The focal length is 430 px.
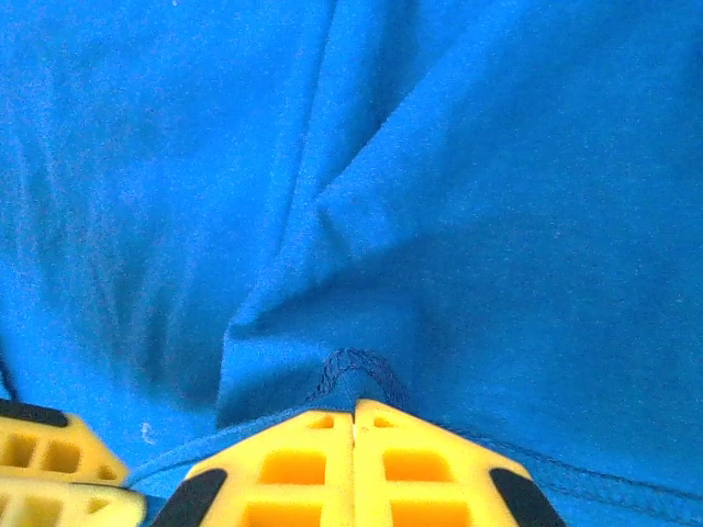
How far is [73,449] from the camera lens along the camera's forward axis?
139 millimetres

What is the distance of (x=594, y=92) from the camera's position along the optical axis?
0.366 feet

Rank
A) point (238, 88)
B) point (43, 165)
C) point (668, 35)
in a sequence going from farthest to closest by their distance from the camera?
point (43, 165) → point (238, 88) → point (668, 35)

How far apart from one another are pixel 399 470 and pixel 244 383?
0.070 metres

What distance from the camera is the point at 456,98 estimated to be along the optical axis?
11.8 cm

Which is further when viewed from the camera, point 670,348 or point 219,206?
point 219,206

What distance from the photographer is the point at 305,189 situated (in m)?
0.141

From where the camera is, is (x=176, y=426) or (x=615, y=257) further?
(x=176, y=426)

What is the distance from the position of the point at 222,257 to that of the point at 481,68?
0.117 metres

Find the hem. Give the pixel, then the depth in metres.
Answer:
[357, 368], 0.114 metres

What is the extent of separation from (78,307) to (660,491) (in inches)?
9.80

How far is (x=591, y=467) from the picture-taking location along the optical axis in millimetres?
116

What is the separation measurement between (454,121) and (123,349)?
0.599 feet

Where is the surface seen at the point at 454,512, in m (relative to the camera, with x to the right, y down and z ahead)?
(0.013, 0.035, 0.058)

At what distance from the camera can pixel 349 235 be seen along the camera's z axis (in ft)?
0.430

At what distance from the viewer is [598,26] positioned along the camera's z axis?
0.110 metres

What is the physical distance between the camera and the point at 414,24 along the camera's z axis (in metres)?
0.128

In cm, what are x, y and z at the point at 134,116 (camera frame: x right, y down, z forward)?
(-10.0, -6.4, 19.2)
